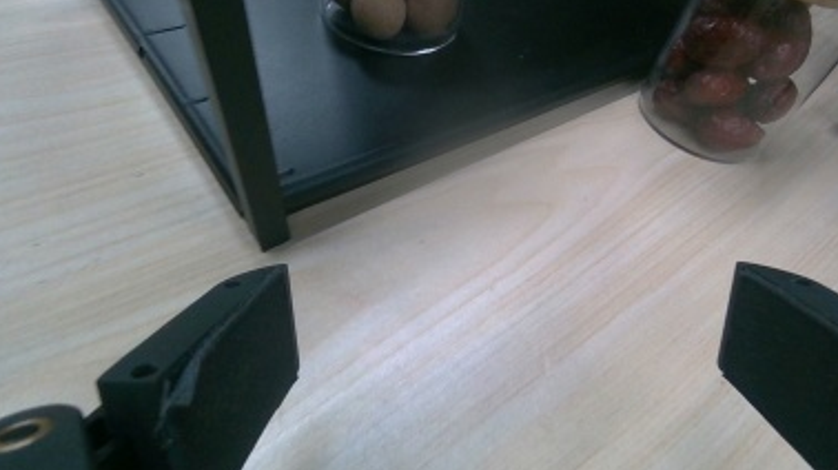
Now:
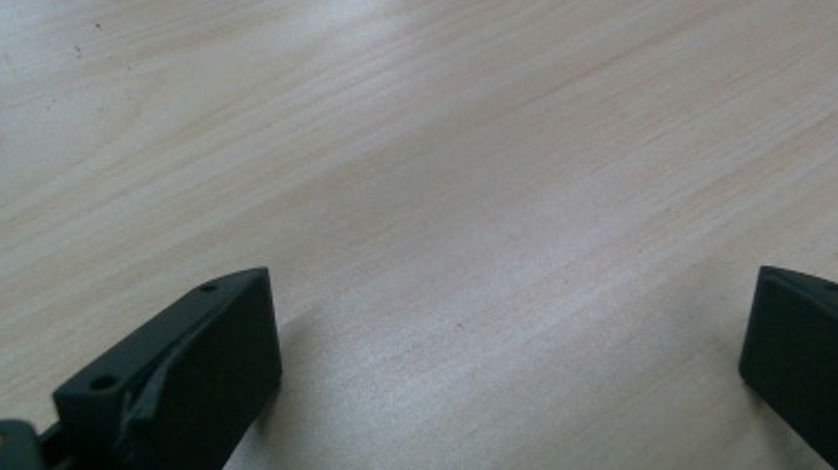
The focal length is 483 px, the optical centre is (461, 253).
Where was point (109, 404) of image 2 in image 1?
on the gripper
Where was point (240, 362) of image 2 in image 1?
on the gripper
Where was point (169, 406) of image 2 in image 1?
on the gripper
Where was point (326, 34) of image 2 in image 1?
out of view
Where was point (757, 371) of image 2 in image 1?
on the gripper
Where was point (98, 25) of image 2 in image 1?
out of view
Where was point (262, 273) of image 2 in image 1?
on the gripper
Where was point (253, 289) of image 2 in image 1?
on the gripper
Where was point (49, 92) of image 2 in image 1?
out of view
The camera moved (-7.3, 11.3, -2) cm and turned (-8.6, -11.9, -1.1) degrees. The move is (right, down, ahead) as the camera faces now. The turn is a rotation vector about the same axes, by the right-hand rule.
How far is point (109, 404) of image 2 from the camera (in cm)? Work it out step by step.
Match in image 1: it moves with the camera, so can't triangulate
Depth: about 5.3 cm
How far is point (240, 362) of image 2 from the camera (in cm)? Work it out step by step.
Match in image 1: it moves with the camera, so can't triangulate
Depth: about 7.6 cm
